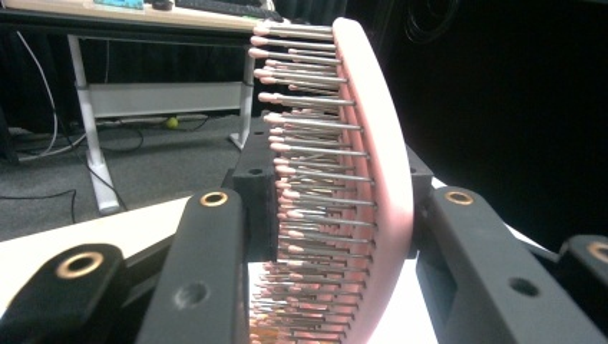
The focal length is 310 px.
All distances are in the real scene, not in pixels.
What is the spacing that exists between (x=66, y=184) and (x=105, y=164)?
0.578 ft

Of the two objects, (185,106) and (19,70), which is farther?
(185,106)

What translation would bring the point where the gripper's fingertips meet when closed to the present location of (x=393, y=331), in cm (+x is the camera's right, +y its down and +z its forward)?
(7.4, 14.6, 16.8)

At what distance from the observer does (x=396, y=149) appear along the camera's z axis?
77 mm

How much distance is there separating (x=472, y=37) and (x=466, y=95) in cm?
20.0

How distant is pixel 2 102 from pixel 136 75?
511 millimetres

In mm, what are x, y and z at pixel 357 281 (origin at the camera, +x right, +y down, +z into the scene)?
(15, 31, 88)

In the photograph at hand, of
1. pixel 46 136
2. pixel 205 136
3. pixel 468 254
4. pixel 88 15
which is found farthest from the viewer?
pixel 205 136

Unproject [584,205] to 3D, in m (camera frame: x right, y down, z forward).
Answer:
(0.786, 0.093, 0.868)

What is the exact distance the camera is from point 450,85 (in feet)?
3.894

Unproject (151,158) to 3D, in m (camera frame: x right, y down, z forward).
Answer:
(-0.789, -0.073, 1.597)

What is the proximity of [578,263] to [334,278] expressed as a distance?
2.23 inches

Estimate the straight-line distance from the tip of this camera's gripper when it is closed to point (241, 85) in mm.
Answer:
1653

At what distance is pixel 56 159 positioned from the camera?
142.2 centimetres

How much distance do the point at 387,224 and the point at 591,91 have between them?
1093 mm

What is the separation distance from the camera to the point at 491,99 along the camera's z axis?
1060 mm

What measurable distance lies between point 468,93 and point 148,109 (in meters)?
1.392

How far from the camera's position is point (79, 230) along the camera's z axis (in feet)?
1.064

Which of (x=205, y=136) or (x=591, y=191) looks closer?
(x=591, y=191)

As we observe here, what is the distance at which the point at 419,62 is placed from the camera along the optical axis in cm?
130.3

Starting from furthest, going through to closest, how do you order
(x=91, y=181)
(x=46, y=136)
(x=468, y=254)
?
(x=46, y=136) → (x=91, y=181) → (x=468, y=254)

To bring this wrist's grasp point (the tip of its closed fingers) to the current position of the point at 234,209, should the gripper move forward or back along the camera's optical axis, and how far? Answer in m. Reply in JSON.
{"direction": "back", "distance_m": 0.035}

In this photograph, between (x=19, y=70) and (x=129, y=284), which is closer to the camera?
(x=129, y=284)

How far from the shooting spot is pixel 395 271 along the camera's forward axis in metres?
0.081

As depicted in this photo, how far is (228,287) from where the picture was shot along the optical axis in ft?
0.170

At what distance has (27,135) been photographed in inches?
58.54

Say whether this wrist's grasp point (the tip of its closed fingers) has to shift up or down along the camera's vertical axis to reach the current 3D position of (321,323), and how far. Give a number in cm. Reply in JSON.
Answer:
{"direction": "down", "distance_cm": 5.4}
